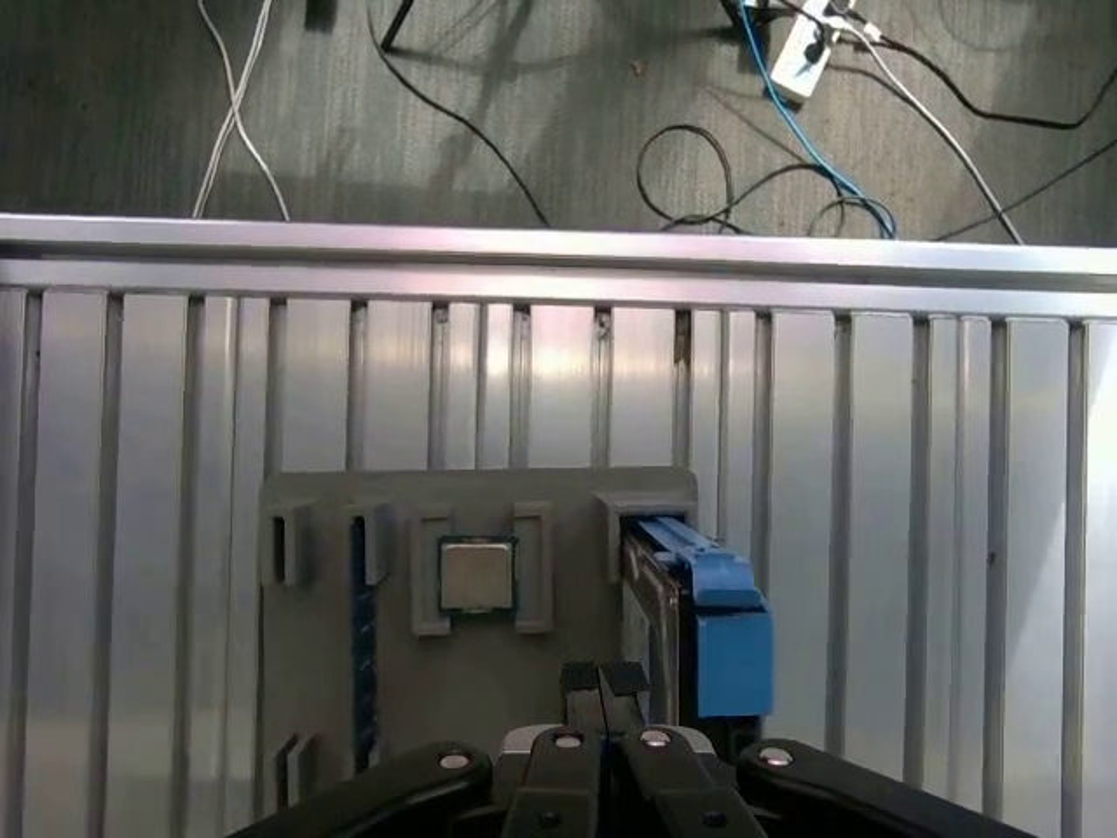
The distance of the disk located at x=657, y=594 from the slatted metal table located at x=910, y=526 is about 20 centimetres.
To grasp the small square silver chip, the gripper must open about 3 centimetres.
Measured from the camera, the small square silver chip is 32 centimetres away.
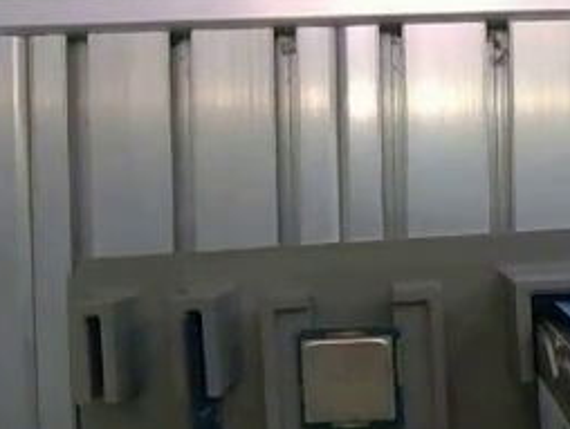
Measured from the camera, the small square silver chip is 32 centimetres away.
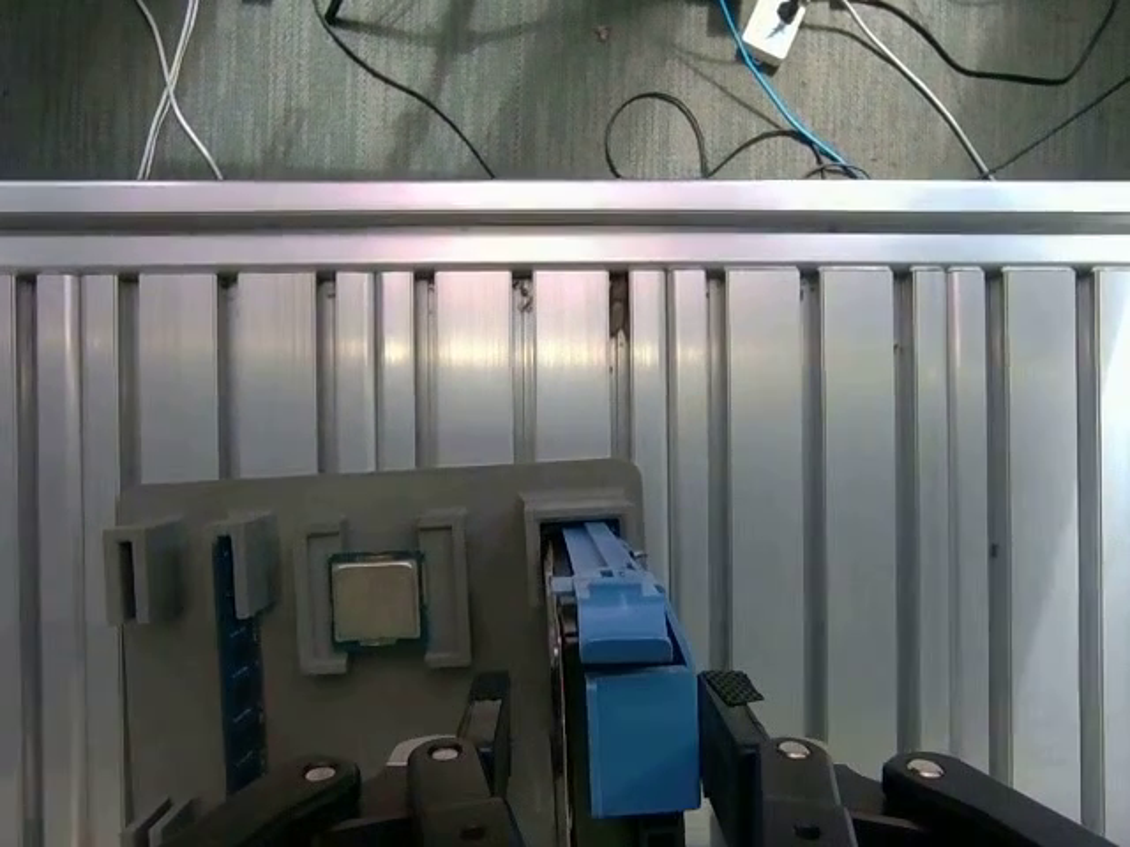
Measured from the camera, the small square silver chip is 26 centimetres away.
